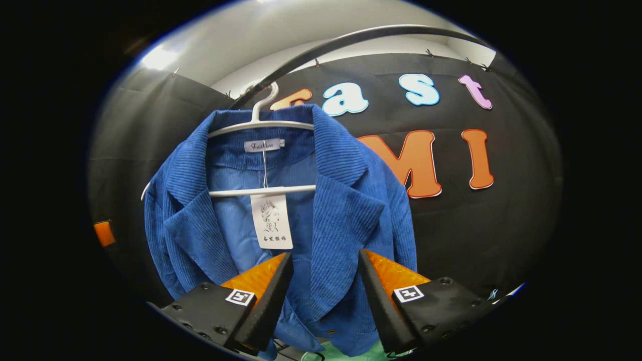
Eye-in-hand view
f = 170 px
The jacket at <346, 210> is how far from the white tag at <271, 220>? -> 0.10 meters
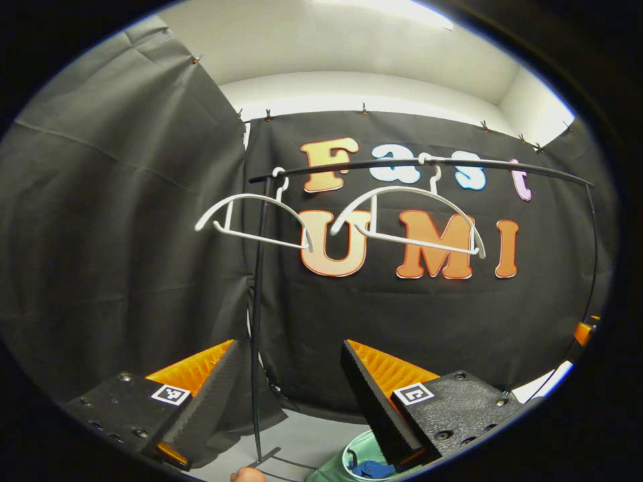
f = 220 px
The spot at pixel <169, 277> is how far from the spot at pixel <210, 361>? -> 0.56 meters
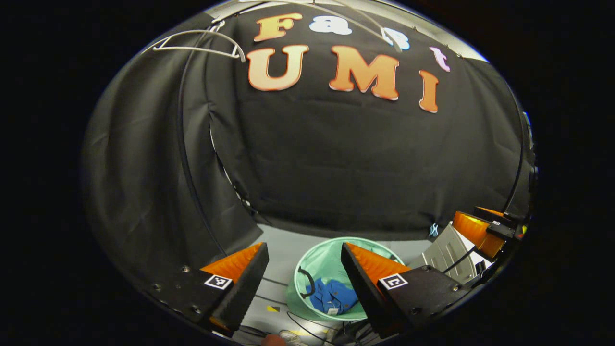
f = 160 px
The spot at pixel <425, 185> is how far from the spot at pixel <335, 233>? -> 0.73 meters
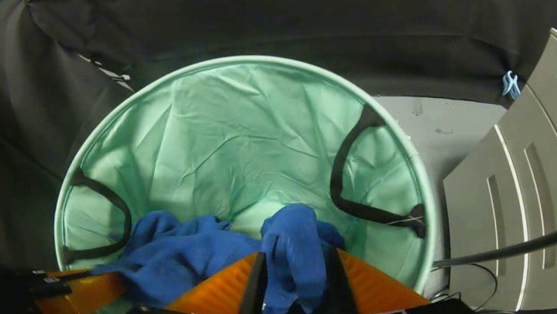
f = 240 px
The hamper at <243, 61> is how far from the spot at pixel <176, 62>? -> 0.78 meters
